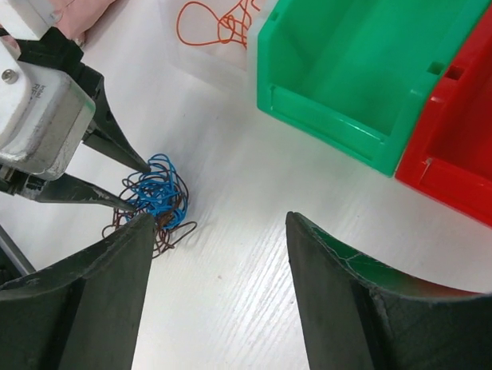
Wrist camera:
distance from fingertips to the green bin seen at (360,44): 22.2 cm
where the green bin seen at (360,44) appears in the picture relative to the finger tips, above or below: above
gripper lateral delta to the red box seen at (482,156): right by 17.6 cm
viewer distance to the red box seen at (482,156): 22.8 cm
